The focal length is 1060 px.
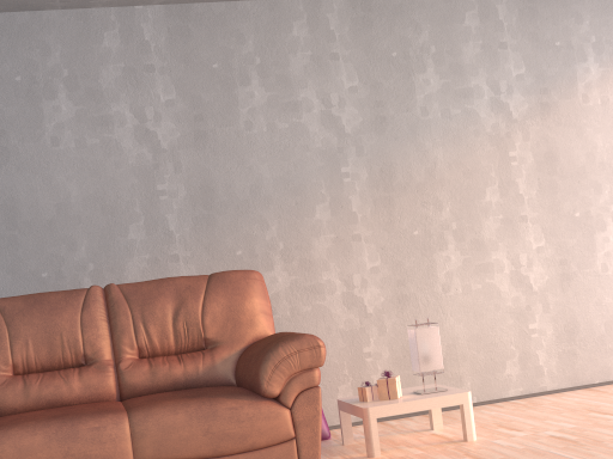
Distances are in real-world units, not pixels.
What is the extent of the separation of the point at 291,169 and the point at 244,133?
1.08 ft

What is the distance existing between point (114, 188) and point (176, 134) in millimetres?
454

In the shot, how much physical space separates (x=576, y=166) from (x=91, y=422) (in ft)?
11.9

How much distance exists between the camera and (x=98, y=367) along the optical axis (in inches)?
186

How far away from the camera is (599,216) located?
649cm

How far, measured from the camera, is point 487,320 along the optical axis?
629cm

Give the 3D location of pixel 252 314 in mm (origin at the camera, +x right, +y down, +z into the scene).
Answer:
(-253, 399, 4950)

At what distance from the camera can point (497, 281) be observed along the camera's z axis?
20.7 ft

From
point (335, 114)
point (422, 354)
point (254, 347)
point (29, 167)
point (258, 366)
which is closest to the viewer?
point (258, 366)

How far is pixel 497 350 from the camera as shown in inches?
248

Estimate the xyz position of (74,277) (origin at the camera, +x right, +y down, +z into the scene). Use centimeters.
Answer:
(-124, 26, 580)

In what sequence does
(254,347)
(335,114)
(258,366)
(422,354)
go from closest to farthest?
(258,366) < (254,347) < (422,354) < (335,114)

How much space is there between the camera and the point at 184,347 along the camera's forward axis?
4880 mm

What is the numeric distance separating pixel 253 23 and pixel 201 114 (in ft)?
1.97

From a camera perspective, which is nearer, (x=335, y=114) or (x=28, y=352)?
(x=28, y=352)

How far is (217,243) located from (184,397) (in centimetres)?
178

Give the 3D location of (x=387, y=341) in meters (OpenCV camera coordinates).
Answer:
(0.47, 0.65, 6.14)

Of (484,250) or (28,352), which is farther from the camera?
(484,250)

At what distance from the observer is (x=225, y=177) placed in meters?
6.01

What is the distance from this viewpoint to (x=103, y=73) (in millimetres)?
5911

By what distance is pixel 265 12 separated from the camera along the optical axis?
6130 mm

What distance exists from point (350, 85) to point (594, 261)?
185cm
